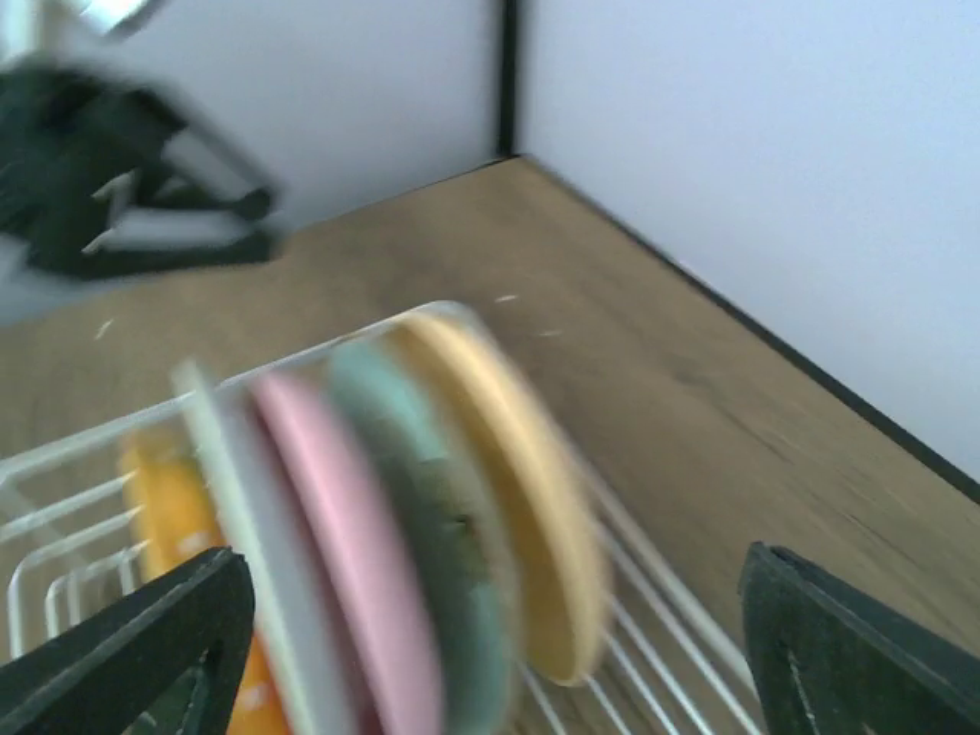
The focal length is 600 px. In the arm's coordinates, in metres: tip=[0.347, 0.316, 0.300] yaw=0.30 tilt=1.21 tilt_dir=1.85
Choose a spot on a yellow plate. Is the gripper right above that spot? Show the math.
Yellow plate: at (506, 490)
Going straight down, the gripper lands: below the picture
Error right in the picture ≈ 0.010 m
Error up in the picture ≈ 0.082 m
Picture right, in the arm's axes = (cos(yaw), sin(yaw)) = (cos(0.30), sin(0.30)) = (0.955, 0.296)
Picture up, in the arm's axes = (-sin(yaw), cos(yaw)) = (-0.296, 0.955)
Move = error right * picture right + error up * picture up = 0.010 * (0.955, 0.296) + 0.082 * (-0.296, 0.955) = (-0.015, 0.081) m
Target = tip + move = (0.347, 0.316) + (-0.015, 0.081) = (0.332, 0.397) m
Distance to move = sqrt((-0.015)^2 + 0.081^2) = 0.082 m
Lined up (within 0.02 m)? 0.082 >= 0.02, so no
